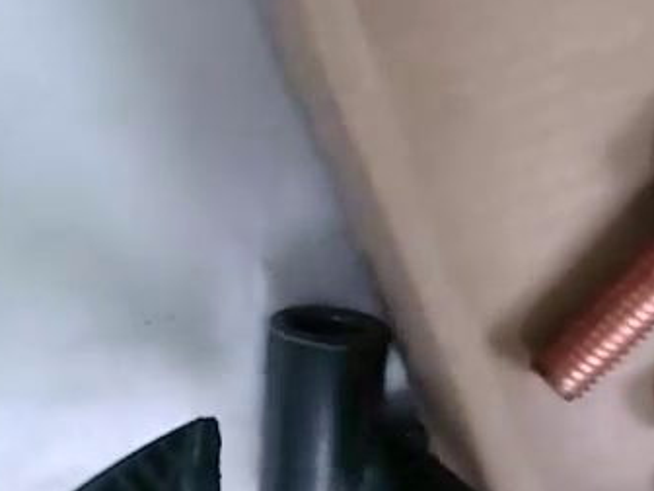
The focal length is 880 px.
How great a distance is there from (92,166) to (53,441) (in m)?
0.039

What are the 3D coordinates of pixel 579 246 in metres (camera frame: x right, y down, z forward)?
(0.034, 0.000, 0.122)

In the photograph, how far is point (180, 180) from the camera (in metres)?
0.112

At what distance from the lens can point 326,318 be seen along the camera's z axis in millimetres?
118

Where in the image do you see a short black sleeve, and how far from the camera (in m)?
(322, 429), 0.112 m

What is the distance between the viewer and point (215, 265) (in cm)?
11.6

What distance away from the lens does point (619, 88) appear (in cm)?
11.8

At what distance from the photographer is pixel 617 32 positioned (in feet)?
0.381

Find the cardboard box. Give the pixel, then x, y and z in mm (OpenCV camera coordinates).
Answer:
[409, 98], at (10, -19, 114)

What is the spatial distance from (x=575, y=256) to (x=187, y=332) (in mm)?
54

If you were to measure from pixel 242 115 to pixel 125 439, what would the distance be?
0.048 m

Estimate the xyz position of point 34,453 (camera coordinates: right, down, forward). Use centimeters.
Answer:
(-4.1, 2.9, 12.0)

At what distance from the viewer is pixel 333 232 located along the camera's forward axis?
117 millimetres

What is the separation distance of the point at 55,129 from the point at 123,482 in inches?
1.77

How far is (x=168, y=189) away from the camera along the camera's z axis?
0.112m

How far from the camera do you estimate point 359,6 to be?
111mm
